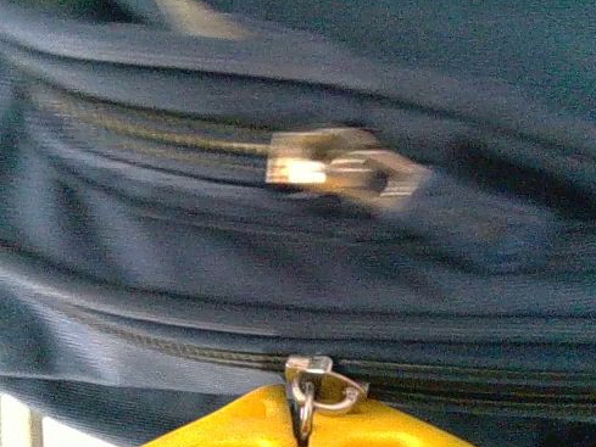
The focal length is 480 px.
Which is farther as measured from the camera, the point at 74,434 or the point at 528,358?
the point at 74,434

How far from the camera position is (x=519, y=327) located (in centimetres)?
8.3

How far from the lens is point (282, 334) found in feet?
0.281

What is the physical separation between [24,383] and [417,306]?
0.090 metres

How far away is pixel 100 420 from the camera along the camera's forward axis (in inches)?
4.36

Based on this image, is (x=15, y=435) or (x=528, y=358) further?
(x=15, y=435)

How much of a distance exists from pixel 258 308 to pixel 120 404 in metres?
0.050

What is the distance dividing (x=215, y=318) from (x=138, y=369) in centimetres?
2.5

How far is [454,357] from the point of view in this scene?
0.084 meters

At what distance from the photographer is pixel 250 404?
0.265ft

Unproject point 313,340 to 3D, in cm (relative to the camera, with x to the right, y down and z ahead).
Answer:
(0.3, 2.1, 8.6)

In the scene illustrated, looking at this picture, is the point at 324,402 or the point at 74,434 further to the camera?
the point at 74,434

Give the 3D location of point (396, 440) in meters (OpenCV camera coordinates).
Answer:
(0.015, 0.032, 0.070)

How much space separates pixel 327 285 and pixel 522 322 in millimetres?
35

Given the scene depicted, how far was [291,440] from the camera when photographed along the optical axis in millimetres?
70

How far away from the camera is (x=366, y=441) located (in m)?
0.070

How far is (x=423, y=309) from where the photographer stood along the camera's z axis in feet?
0.278

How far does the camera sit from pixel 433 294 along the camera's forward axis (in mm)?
86

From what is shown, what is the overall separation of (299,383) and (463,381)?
0.096 feet

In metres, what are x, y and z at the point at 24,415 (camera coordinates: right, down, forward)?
(-0.170, 0.120, 0.291)
